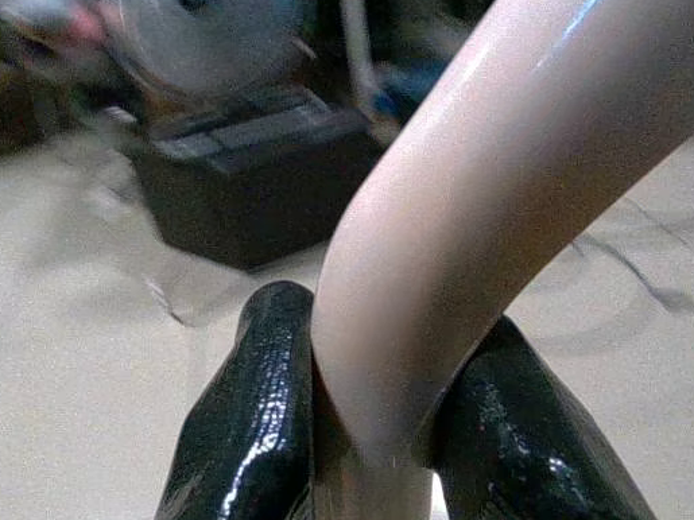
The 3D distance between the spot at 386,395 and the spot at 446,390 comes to 8 millimeters.
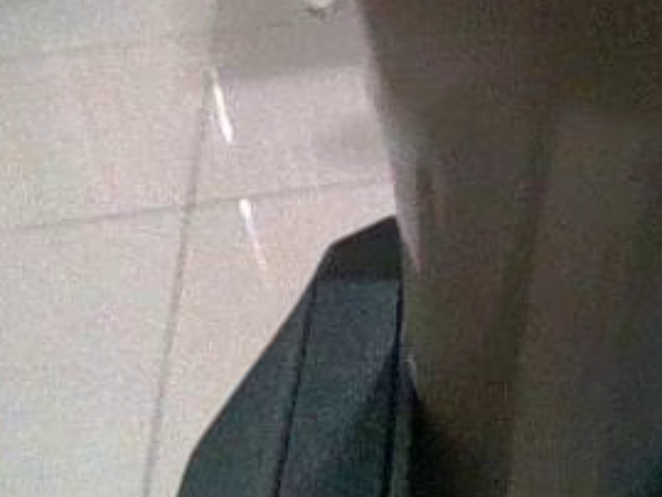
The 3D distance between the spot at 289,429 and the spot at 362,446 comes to 5 millimeters.
